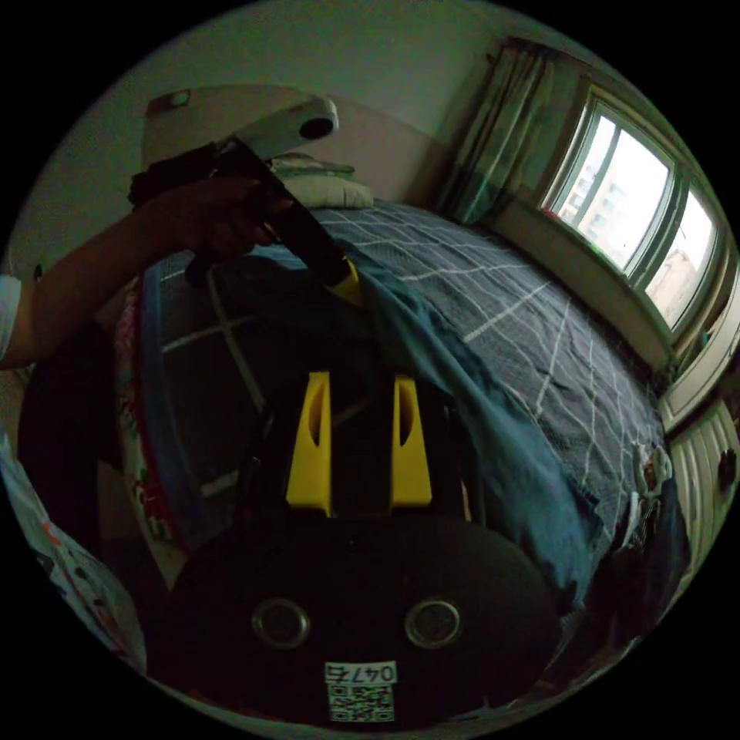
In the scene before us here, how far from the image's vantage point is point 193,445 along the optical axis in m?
0.184

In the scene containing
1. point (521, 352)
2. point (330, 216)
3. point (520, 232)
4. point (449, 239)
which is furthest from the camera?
point (520, 232)

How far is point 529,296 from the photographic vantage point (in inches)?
32.02

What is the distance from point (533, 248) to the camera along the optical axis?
4.571 ft

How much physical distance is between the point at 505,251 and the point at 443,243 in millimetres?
845

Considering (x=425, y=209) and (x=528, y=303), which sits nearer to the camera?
(x=528, y=303)

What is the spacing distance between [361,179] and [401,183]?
1.275 ft

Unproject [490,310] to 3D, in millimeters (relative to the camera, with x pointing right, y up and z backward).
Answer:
(348, 191, -572)

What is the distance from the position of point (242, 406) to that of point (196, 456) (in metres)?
0.081

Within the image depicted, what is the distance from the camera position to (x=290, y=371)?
0.278 meters

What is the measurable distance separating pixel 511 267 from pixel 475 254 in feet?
1.066

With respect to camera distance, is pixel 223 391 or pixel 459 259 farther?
pixel 459 259

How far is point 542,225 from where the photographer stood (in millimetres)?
1246

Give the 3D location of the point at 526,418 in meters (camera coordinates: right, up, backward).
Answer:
(0.278, -0.079, -0.332)

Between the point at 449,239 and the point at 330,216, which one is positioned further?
the point at 449,239

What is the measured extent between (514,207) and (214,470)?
2413 millimetres

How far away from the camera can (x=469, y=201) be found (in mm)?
1325

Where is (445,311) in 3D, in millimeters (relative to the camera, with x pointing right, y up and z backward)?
(166, 145, -471)

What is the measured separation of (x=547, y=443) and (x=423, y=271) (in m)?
0.542

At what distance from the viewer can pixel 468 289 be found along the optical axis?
0.608 meters

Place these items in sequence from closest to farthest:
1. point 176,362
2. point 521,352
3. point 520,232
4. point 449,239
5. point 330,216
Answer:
1. point 176,362
2. point 521,352
3. point 330,216
4. point 449,239
5. point 520,232

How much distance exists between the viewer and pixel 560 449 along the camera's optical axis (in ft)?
1.112

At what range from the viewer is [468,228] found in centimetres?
140.2
